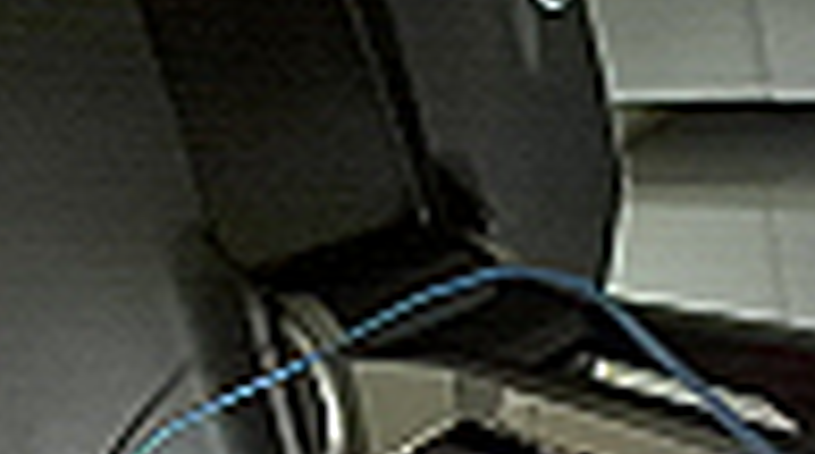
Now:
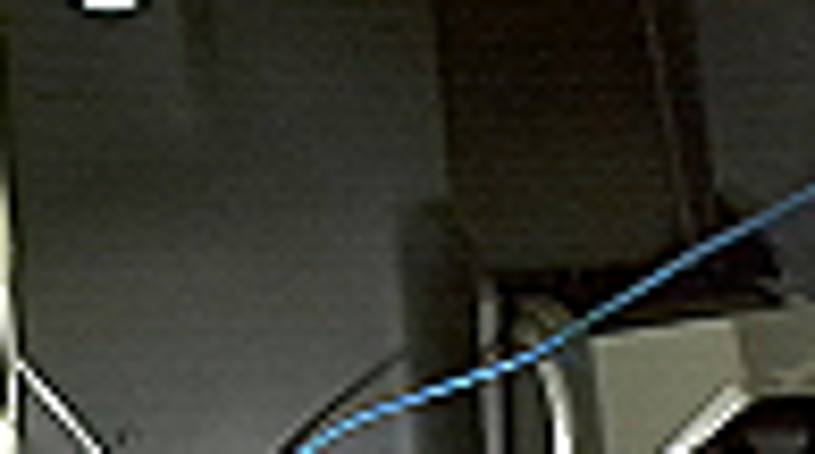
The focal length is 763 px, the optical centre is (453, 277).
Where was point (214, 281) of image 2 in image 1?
[10, 340]
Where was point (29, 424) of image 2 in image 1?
out of view
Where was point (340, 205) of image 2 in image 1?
[110, 249]
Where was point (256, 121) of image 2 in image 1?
[12, 192]
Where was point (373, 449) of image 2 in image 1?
[186, 439]
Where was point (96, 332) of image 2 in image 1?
out of view
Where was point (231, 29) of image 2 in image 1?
out of view
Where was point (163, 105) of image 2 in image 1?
out of view
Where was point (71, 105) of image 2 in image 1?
out of view
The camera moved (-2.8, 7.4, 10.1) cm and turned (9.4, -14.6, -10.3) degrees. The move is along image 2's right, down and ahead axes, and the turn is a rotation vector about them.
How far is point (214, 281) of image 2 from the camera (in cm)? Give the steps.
Same point in image 1: (10, 340)
Lens distortion: small
With the camera's turn undone = (10, 340) rotated by (-9.4, 14.6, 10.3) degrees = (221, 398)
Shift in y = 398 - 281 = 117 px
Pixels from centre = 398 - 277 = 121 px
Depth = (focal length × move down - pixels from centre × move ahead) / shift = (763 × 7.4 - 121 × 10.1) / 117 = (5646.2 - 1222.1) / 117 = 4424.1 / 117 = 37.8 cm
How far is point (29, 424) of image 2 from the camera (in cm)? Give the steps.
Same point in image 1: out of view, so can't triangulate
Depth ≈ 36.2 cm
